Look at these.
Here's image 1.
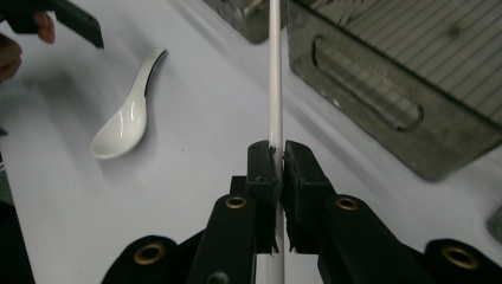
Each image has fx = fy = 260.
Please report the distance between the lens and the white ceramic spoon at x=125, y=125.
around 243 millimeters
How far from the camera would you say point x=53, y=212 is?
around 218 millimeters
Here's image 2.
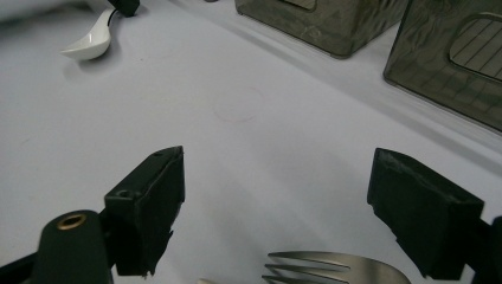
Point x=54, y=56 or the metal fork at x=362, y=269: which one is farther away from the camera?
point x=54, y=56
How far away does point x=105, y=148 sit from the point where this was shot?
around 183 millimeters
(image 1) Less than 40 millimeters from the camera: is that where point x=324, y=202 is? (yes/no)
no
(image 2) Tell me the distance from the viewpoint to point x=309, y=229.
around 131 millimeters
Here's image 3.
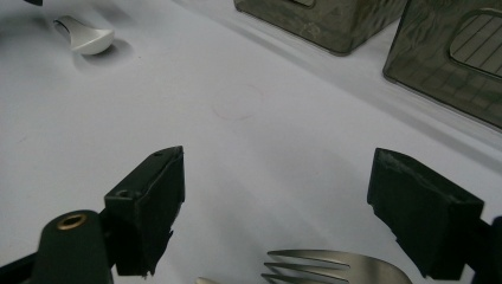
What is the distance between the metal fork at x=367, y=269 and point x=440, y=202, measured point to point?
around 67 millimeters
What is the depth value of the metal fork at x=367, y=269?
around 115 millimeters
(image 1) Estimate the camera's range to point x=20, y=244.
around 210 millimeters
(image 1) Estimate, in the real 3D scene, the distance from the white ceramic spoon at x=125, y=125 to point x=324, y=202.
around 224 millimeters
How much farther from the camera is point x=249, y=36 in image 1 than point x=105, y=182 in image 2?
89 millimeters
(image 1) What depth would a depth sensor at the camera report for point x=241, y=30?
around 259 millimeters
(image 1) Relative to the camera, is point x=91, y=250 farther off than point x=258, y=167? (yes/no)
yes
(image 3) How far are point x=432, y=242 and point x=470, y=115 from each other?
around 144 millimeters
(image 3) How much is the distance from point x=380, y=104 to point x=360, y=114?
around 17 millimeters
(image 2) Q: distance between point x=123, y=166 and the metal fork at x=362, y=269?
around 152 millimeters
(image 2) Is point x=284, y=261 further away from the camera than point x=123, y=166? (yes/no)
no
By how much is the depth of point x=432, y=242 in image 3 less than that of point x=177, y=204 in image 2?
21 millimeters
